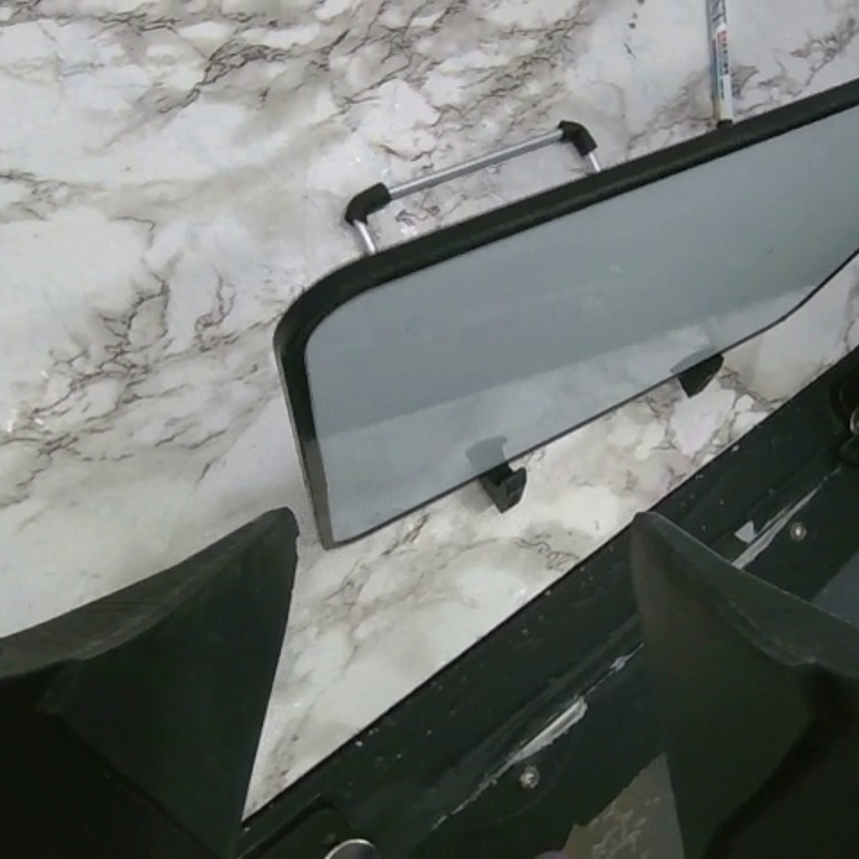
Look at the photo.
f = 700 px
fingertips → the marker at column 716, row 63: 432 mm.
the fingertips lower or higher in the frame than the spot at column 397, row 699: Higher.
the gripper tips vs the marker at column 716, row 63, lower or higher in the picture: Lower.
